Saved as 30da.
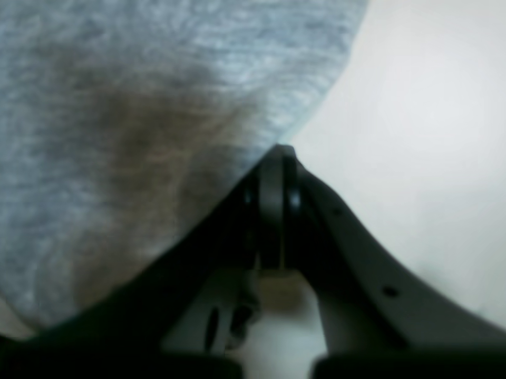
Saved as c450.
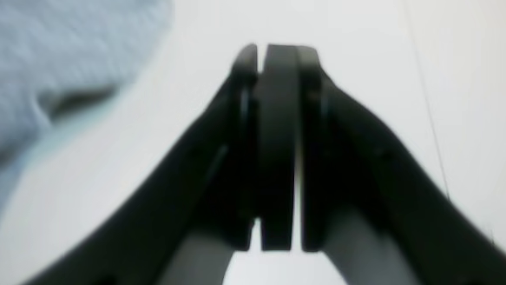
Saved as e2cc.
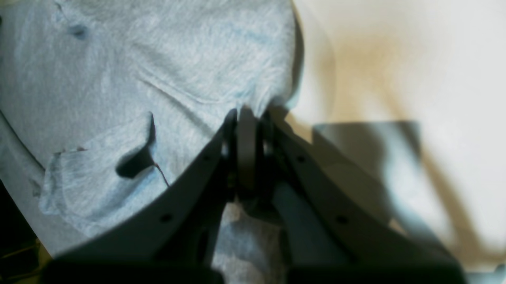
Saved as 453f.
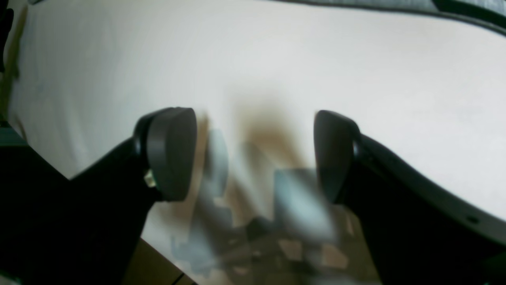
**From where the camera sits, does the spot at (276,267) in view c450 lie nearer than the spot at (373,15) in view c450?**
yes

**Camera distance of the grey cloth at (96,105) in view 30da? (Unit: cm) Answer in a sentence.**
The camera depth at the grey cloth at (96,105) in view 30da is 12.7 centimeters.

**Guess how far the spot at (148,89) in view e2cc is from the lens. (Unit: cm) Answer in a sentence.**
Judging by eye, the spot at (148,89) in view e2cc is 14.9 centimeters from the camera.

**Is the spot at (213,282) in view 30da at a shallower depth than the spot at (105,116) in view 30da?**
yes

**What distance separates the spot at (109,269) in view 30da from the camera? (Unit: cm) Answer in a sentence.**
The range from the camera to the spot at (109,269) in view 30da is 13.3 centimeters.

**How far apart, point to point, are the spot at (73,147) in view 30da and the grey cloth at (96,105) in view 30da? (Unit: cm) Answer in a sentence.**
The distance separating the spot at (73,147) in view 30da and the grey cloth at (96,105) in view 30da is roughly 2.1 centimeters.

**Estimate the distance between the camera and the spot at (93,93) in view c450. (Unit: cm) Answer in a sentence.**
In camera coordinates, the spot at (93,93) in view c450 has a depth of 24.6 centimeters.

